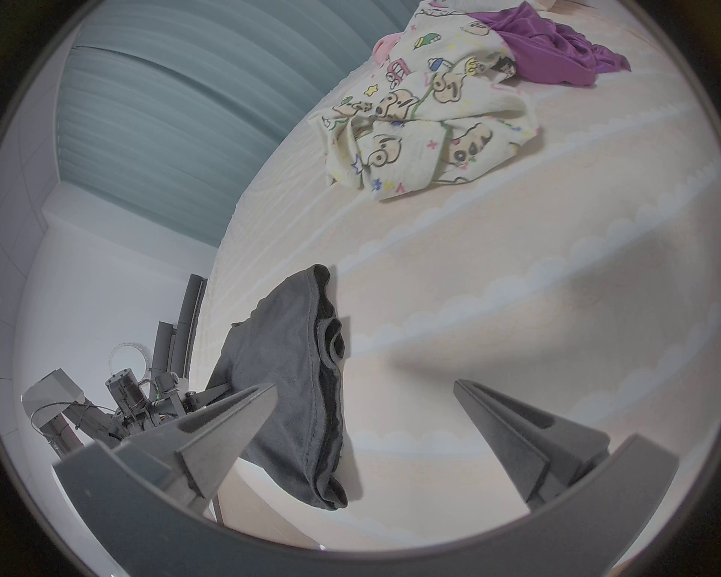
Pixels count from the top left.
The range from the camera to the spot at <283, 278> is 28.2cm.
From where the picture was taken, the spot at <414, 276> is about 14.0cm away.
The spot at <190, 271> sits 185.2cm from the camera.
